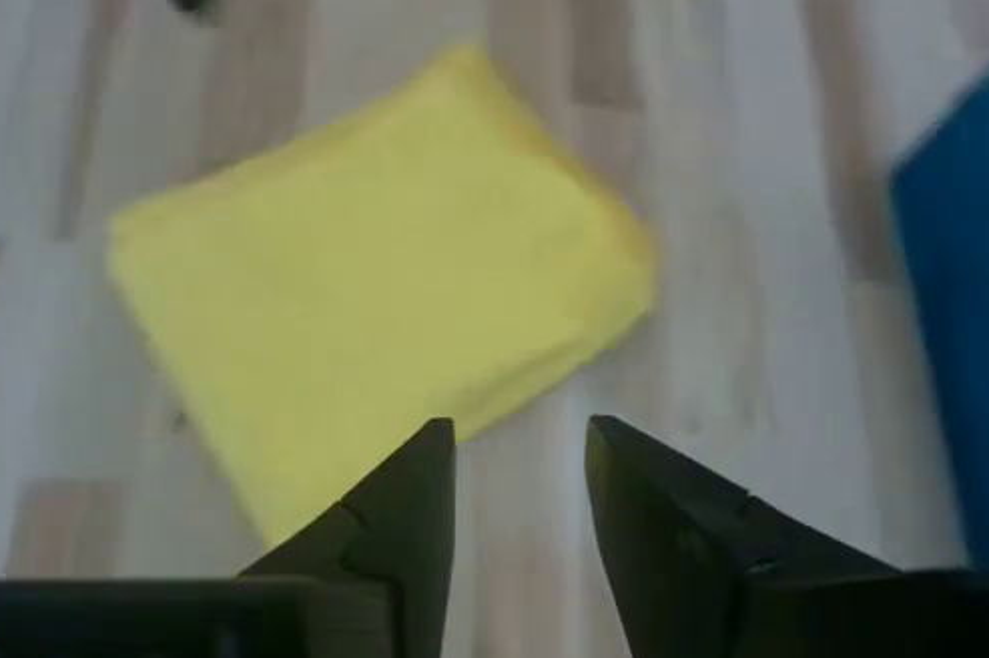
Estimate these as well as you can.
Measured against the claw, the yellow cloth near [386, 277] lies left.
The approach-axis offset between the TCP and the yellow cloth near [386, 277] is 0.180 metres.
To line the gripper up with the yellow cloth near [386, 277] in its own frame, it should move 0.039 metres left and 0.024 metres down.
